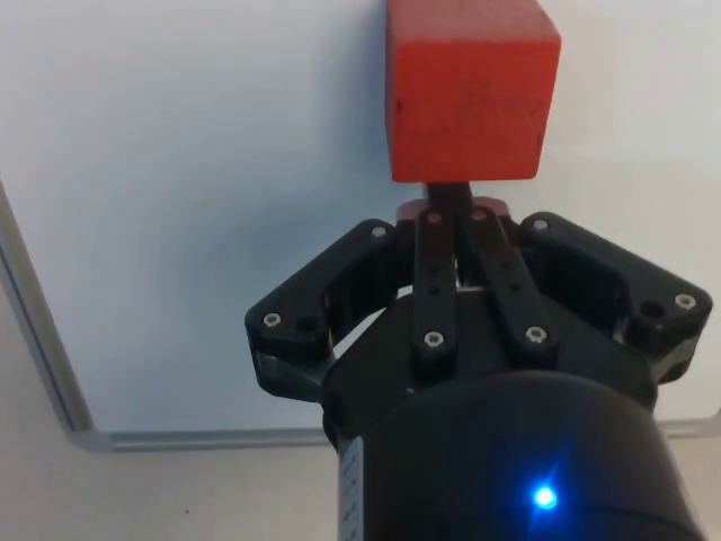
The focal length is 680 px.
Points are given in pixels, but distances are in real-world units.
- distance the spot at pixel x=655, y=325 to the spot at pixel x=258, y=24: 17.5 cm
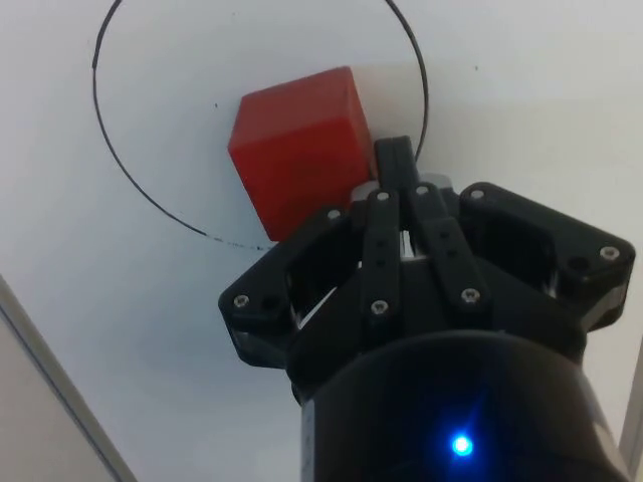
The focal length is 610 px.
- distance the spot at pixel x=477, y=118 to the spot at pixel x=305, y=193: 9.3 cm
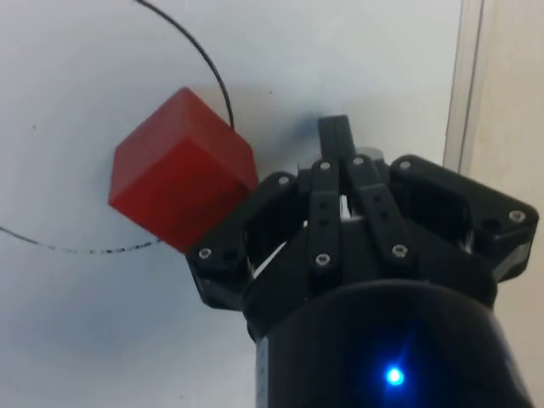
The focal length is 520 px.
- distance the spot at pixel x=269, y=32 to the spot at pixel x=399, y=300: 16.0 cm
